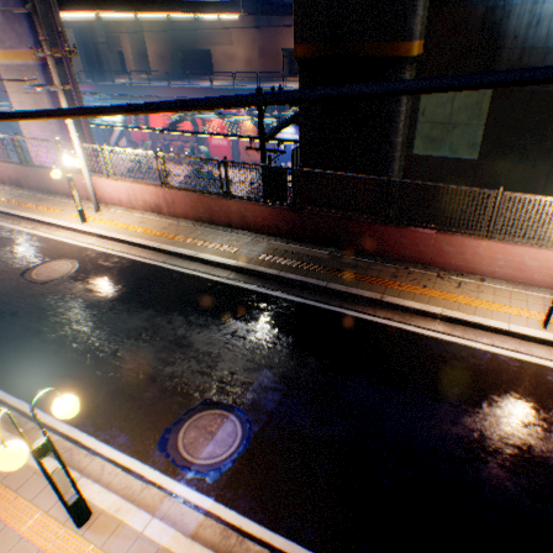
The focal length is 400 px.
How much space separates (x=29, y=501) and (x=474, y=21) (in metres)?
20.9

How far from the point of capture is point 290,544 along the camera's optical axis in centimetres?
509

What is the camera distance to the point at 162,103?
55.2 inches

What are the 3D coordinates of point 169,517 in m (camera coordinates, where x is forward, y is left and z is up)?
(5.47, 1.48, -3.37)

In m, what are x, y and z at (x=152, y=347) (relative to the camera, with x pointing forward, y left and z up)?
(8.60, 2.67, -1.55)

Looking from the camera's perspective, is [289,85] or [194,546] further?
[289,85]

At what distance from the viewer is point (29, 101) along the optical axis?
678 inches

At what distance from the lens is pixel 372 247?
36.0 ft

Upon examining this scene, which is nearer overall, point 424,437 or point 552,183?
point 424,437

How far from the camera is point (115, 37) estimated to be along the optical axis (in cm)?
6416

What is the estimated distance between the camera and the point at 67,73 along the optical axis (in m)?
16.7

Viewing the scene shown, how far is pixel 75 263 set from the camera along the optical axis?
12042 mm

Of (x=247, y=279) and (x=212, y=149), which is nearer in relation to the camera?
(x=247, y=279)

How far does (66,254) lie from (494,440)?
1236 cm

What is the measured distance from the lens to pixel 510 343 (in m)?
8.09

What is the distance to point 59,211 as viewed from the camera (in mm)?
15161

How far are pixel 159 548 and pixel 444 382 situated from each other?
17.8 ft

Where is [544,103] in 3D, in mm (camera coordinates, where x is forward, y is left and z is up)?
(16441, -11297, 7265)

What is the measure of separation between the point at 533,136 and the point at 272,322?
15.7 m

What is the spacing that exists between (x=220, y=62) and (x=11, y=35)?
46.9 m

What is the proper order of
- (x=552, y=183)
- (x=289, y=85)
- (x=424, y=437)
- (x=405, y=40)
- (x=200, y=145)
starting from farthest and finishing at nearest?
1. (x=289, y=85)
2. (x=200, y=145)
3. (x=552, y=183)
4. (x=405, y=40)
5. (x=424, y=437)

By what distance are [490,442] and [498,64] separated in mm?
16656

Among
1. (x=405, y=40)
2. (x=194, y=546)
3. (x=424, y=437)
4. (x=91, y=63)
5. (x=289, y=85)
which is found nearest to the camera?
(x=194, y=546)
